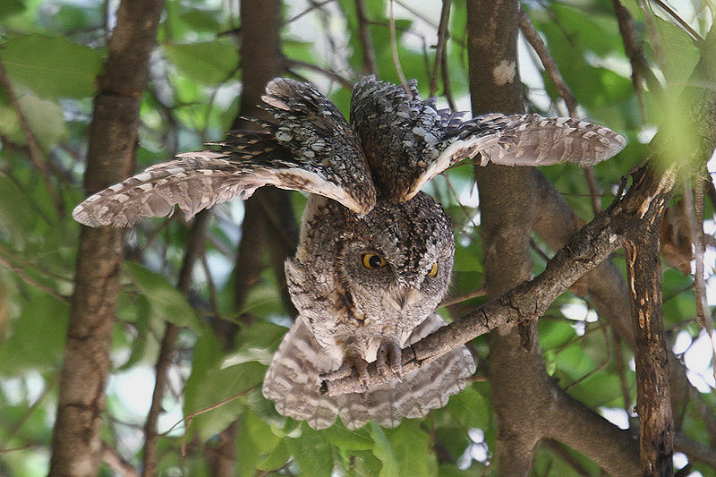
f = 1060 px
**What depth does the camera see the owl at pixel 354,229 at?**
819 millimetres.

